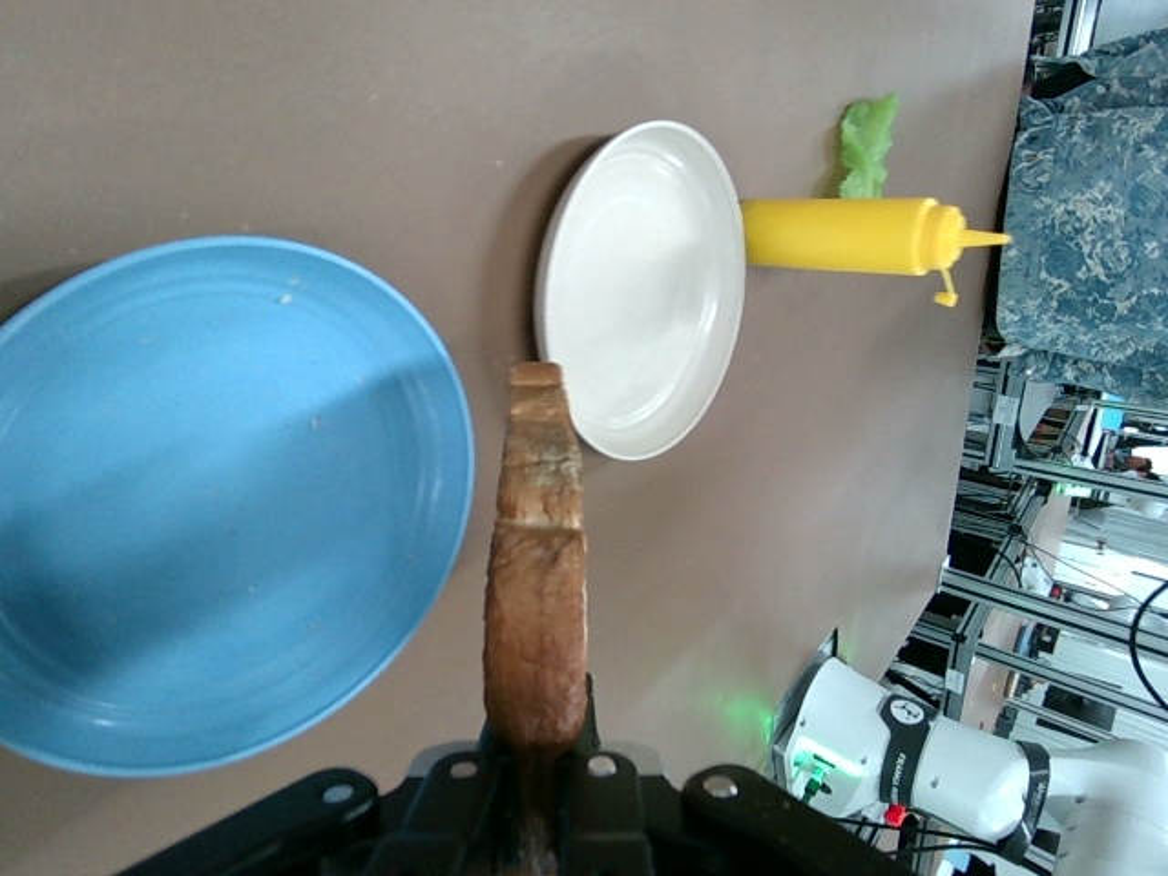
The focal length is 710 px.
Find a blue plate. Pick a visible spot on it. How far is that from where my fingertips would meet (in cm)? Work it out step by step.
Where the fingertips would meet: at (545, 713), depth ≈ 16.4 cm
Blue plate: at (238, 446), depth ≈ 27.3 cm
Ahead = object depth - fingertip depth = 27.3 - 16.4 = 10.9 cm
Right of the fingertips ≈ -12.6 cm
Down from the fingertips ≈ -6.2 cm
Straight-line distance = √(ahead² + right² + down²) = √(10.9² + (-12.6)² + (-6.2)²) = 17.8 cm
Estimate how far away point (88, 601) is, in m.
0.243
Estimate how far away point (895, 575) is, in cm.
118.9
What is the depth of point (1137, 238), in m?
1.102
